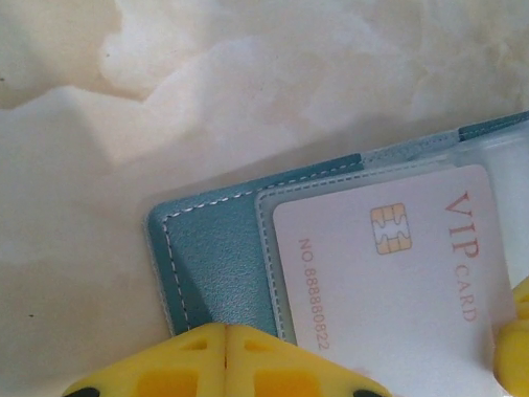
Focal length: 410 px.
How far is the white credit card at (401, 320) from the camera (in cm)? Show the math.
Real size ≈ 5.4 cm
Edge pixels: (297, 341), (512, 299)
Size in pixels = sqrt((512 - 297)^2 + (341 - 299)^2) = 219 px
Distance from the camera = focal length * real size / size in pixels = 410 * 5.4 / 219 = 10.1 cm
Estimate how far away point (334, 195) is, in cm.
10.1
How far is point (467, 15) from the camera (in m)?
0.141
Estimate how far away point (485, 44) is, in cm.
14.6
